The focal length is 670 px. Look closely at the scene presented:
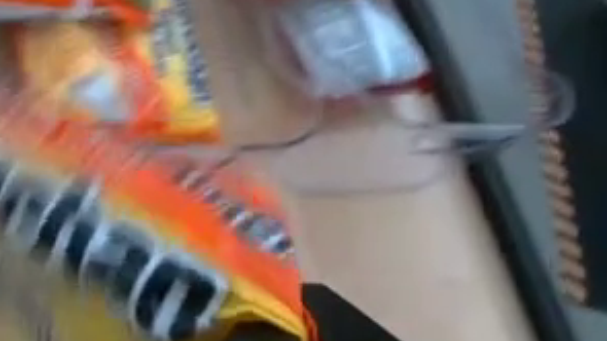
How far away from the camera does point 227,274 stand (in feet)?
0.31

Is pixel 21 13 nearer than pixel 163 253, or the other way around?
pixel 163 253

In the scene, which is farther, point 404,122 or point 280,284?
point 404,122

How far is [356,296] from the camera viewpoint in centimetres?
40.7

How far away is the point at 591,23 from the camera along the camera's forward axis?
2.59m

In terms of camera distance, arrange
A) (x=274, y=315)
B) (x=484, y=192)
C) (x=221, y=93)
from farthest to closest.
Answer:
(x=484, y=192) > (x=221, y=93) > (x=274, y=315)

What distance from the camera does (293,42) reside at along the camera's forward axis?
43.8cm

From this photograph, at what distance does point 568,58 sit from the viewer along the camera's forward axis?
7.857ft

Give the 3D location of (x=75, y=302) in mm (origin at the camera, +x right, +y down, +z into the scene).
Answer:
(-35, 20, 97)

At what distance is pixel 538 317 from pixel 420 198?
4.43 inches

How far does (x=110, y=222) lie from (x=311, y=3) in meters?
0.37

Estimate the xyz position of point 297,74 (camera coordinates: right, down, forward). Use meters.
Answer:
(-0.006, -0.062, 0.442)

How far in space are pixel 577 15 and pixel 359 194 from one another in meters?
2.39

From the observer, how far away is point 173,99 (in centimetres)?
35.7

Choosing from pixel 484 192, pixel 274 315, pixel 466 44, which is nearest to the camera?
pixel 274 315

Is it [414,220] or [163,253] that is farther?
[414,220]

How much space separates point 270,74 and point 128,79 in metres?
0.13

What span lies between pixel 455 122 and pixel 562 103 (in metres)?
1.88

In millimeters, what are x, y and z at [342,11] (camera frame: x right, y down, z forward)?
(24, -105, 453)

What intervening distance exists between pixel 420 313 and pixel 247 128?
0.525ft

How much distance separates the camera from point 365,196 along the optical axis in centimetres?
44.9

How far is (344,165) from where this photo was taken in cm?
45.2

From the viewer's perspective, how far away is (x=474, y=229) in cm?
48.6
